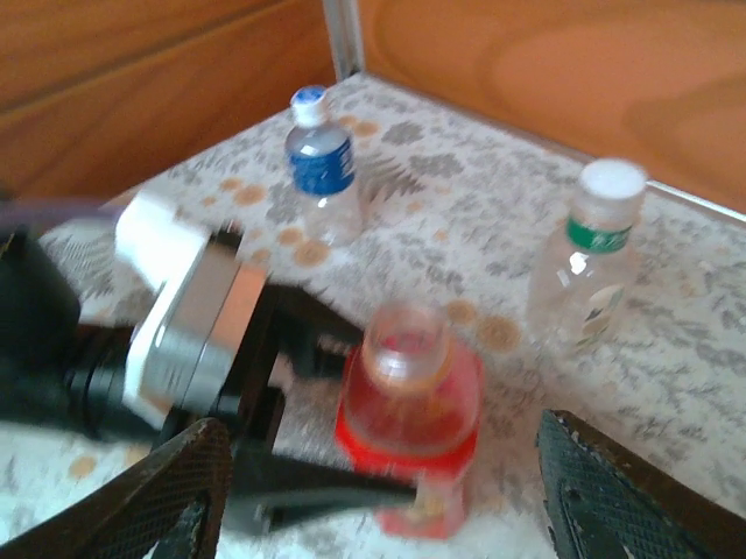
Q1. To guide a person at the camera from the short bottle located at [584, 276] to the white cap located at [309, 104], do I say go right or left?
[a] left
[b] right
A1. a

Q2. Which should a helper touch first if told to work through the objects from right to left in this photo, the red bottle located at [410, 404] or the short bottle located at [584, 276]?
[a] the red bottle
[b] the short bottle
A2. b

